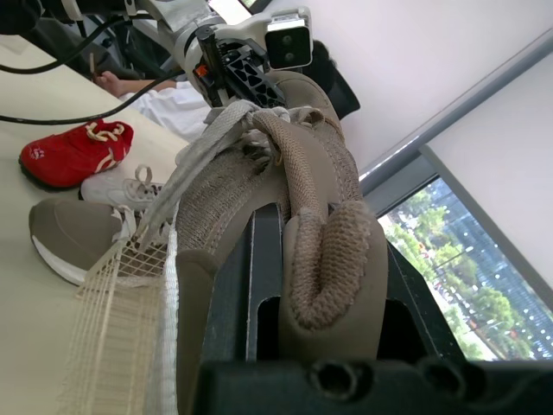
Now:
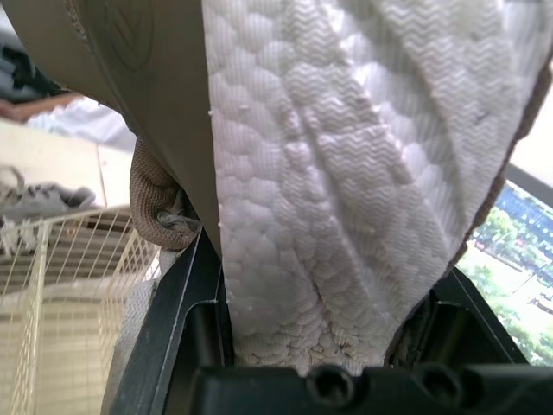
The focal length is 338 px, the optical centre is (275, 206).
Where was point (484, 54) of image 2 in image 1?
out of view
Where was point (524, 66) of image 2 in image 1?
out of view
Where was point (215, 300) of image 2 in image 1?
on the gripper
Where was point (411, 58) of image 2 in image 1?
out of view
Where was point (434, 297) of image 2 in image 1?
on the gripper
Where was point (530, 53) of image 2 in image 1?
out of view
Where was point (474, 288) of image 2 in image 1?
on the gripper
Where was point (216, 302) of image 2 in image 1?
on the gripper
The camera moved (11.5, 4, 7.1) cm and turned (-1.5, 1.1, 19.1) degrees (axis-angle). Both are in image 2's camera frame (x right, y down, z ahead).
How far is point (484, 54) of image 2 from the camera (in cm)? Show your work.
Match in image 1: out of view, so can't triangulate
Estimated depth ≈ 6.1 cm
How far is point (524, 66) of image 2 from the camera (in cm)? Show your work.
Match in image 1: out of view, so can't triangulate
Estimated depth ≈ 6.2 cm
